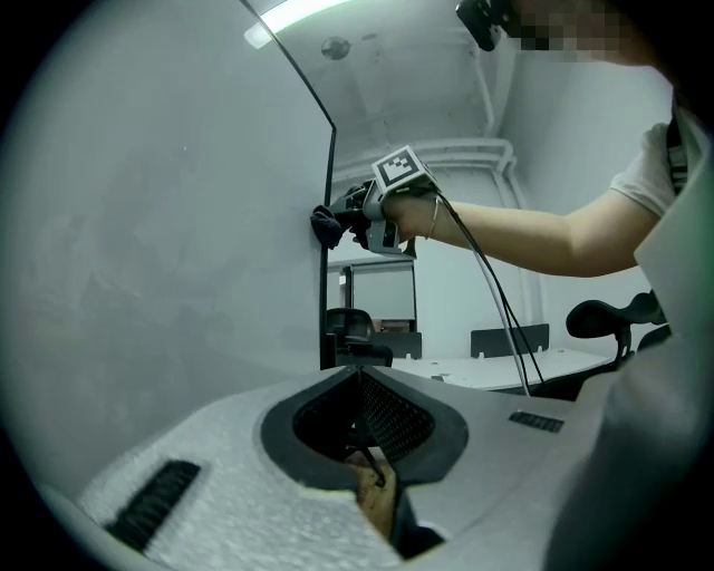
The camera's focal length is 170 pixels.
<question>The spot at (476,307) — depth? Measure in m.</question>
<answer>1.393 metres</answer>
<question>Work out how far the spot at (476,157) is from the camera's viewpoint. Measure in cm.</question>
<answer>135.0 centimetres</answer>
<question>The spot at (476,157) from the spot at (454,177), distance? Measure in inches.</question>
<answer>13.8 inches</answer>
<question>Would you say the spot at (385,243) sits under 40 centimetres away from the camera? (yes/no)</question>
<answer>Yes</answer>
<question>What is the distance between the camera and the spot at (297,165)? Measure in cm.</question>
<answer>25.6 centimetres</answer>
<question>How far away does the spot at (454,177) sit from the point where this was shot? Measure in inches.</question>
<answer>64.2 inches</answer>
